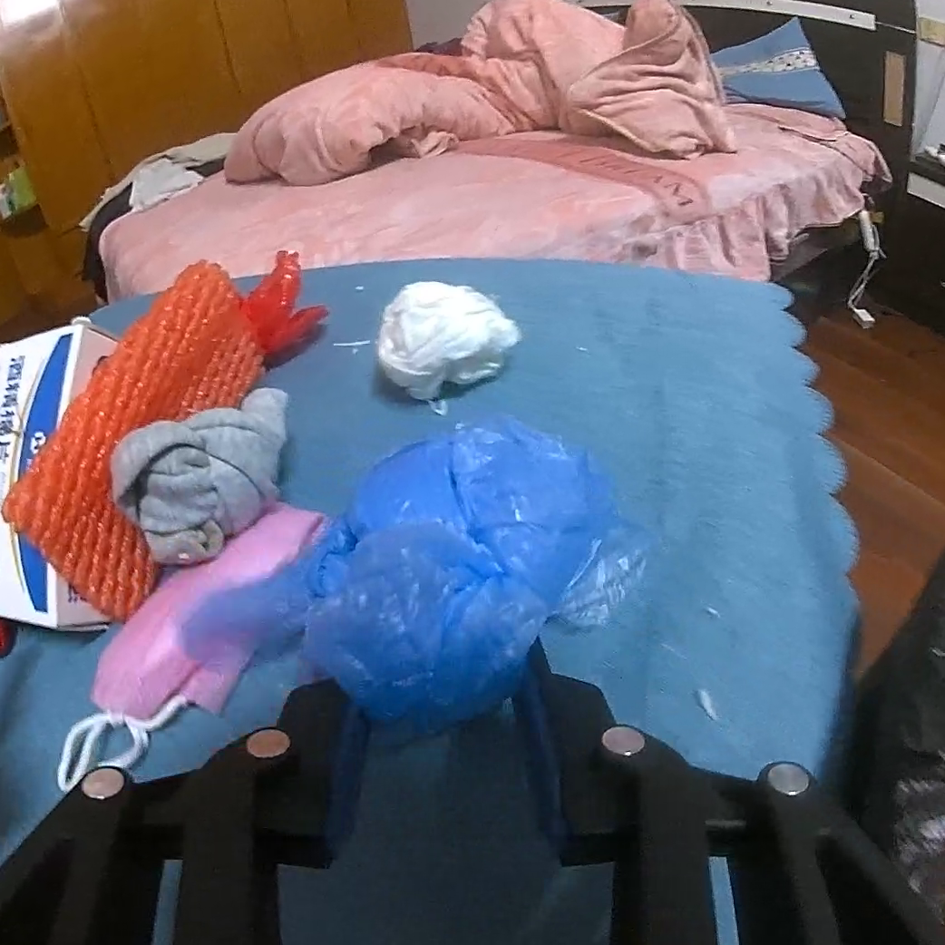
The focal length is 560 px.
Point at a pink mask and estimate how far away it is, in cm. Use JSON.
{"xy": [156, 645], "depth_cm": 14.1}
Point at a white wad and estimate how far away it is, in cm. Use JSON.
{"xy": [443, 340], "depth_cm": 20.7}
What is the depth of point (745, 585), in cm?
14.5
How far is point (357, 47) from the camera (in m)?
2.453
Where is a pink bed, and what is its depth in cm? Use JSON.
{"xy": [489, 195], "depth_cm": 63.4}
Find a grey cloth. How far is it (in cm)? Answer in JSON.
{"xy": [208, 476], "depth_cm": 15.3}
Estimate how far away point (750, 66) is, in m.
1.137
